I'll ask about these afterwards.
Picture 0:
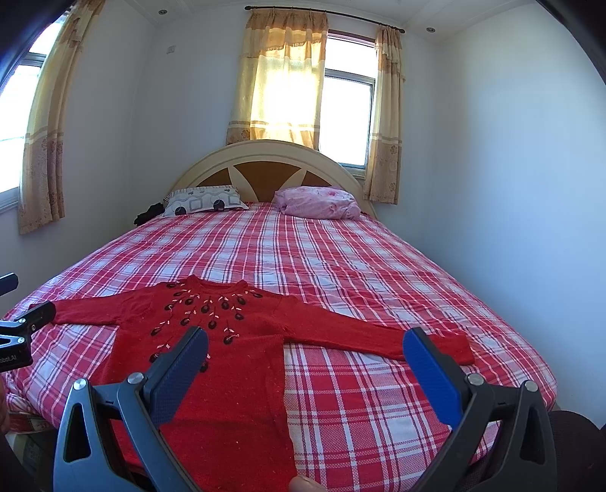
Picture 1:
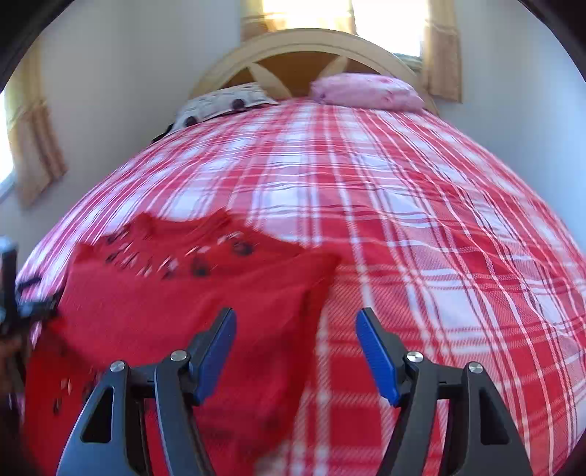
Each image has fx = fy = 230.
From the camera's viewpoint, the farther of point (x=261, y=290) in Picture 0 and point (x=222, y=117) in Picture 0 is point (x=222, y=117) in Picture 0.
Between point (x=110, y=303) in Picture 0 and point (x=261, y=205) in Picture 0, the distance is 144 cm.
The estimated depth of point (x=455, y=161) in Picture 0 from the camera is 155 cm.
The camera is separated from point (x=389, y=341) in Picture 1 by 8 cm.
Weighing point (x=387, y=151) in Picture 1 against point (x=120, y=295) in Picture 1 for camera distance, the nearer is point (x=120, y=295) in Picture 1.
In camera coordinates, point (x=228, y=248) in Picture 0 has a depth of 89 cm.
